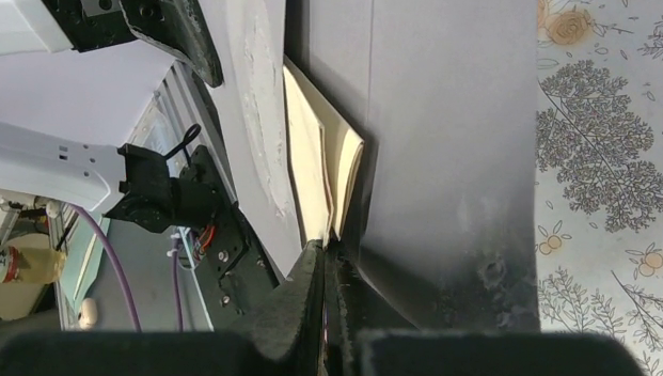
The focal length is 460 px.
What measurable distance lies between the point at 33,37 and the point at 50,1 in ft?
0.117

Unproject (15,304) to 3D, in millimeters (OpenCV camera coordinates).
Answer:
(-1627, 601, 2338)

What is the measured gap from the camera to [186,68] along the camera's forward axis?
30.68 inches

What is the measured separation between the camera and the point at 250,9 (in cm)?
14.6

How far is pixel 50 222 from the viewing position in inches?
43.96

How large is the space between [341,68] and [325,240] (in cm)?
4.9

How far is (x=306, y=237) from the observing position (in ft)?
0.531

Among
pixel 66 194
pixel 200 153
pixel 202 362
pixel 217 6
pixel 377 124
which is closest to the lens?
pixel 202 362

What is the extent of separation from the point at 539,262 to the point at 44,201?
1080 millimetres

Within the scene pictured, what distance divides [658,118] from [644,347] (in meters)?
0.150

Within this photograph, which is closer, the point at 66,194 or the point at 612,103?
the point at 612,103

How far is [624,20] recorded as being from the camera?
0.330 m

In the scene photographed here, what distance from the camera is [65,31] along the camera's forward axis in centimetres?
31.2

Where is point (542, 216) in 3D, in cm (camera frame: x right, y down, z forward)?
(15.8, 2.1, 34.4)

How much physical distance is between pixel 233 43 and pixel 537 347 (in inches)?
6.03

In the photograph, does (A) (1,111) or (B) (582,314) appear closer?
(B) (582,314)

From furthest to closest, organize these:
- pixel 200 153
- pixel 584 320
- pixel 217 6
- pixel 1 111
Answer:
pixel 1 111 → pixel 200 153 → pixel 584 320 → pixel 217 6

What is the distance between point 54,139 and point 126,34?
0.211m

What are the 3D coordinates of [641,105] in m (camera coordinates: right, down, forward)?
(0.211, -0.056, 0.313)

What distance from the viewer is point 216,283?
596 mm

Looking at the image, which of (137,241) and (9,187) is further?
(137,241)

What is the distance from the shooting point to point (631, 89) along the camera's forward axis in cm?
31.9

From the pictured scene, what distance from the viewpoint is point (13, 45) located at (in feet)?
1.036
